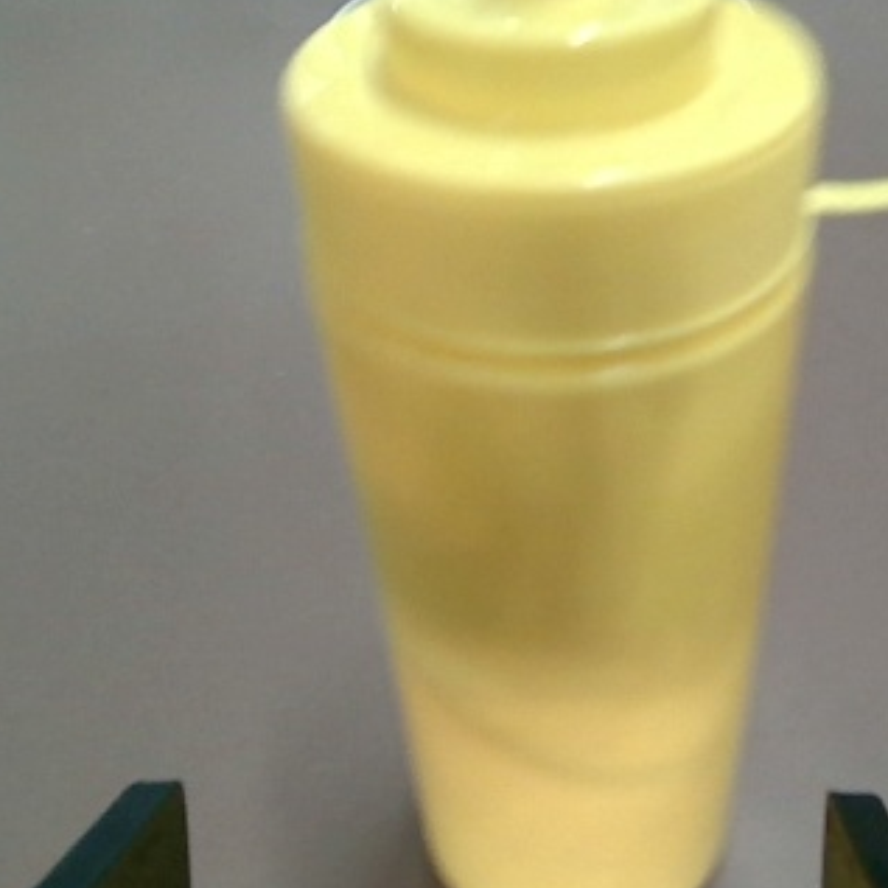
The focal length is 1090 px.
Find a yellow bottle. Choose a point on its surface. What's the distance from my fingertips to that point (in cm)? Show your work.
Where the fingertips would meet: at (515, 816), depth ≈ 16.4 cm
Yellow bottle: at (553, 135), depth ≈ 10.5 cm
Forward = object depth − fingertip depth = 10.5 − 16.4 = -5.9 cm
Right of the fingertips ≈ 0.8 cm
Down from the fingertips ≈ -8.7 cm
Straight-line distance = √(forward² + right² + down²) = √((-5.9)² + 0.8² + (-8.7)²) = 10.5 cm
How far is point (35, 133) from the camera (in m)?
0.47
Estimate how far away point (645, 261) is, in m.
0.11
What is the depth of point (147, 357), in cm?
34.9
